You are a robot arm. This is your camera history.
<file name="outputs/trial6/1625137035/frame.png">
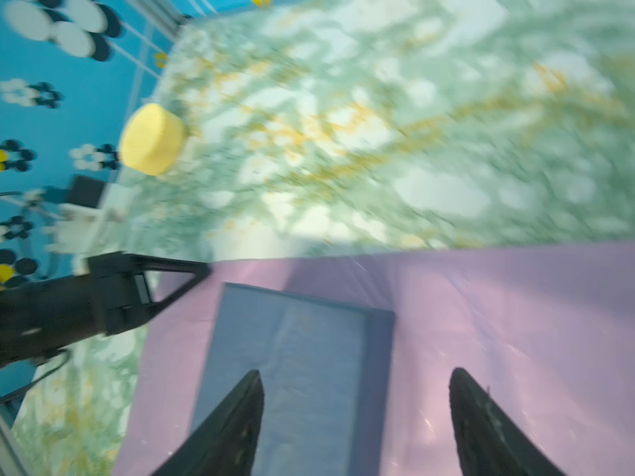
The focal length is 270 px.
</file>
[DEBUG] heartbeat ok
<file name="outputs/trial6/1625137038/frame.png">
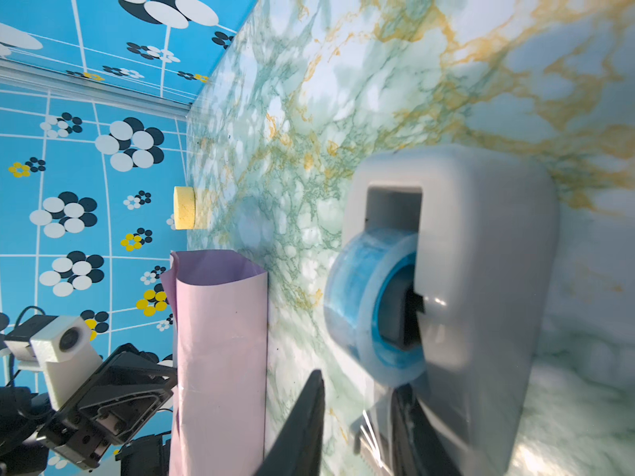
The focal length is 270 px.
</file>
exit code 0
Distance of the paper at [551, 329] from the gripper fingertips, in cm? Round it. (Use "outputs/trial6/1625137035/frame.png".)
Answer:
around 17 centimetres
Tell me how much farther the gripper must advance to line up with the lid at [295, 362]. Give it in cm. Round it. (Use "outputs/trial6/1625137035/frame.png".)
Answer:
around 6 centimetres
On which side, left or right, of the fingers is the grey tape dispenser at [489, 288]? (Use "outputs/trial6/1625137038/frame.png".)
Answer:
right
